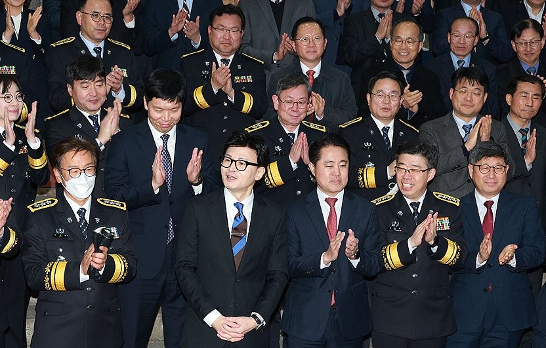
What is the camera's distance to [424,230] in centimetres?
455

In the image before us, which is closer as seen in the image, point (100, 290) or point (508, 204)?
point (100, 290)

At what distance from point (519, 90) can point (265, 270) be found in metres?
2.57

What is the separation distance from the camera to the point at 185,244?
14.4ft

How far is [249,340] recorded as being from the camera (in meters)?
4.31

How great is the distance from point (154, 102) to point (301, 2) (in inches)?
96.2

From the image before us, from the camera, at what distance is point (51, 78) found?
5.62m

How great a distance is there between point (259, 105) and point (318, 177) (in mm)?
1179

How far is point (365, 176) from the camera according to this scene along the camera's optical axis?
5315mm

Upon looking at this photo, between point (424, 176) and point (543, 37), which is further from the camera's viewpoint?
point (543, 37)

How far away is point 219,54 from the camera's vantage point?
590 centimetres

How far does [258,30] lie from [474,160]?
2354 mm

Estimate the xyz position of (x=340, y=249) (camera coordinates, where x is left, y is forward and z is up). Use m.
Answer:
(-0.37, 4.62, -0.41)

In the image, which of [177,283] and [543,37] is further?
[543,37]

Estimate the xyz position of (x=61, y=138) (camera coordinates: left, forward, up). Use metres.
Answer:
(1.27, 4.96, 0.21)

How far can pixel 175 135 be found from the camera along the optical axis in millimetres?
4948

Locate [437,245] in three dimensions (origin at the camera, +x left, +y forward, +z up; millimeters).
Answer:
(-892, 4605, -389)

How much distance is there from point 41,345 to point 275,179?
1.75 meters

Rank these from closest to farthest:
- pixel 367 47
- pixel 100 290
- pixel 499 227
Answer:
pixel 100 290 < pixel 499 227 < pixel 367 47

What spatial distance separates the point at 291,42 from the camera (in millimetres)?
6253

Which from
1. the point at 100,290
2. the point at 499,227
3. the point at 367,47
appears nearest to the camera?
the point at 100,290

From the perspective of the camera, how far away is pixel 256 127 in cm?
534

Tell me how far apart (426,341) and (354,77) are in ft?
8.16
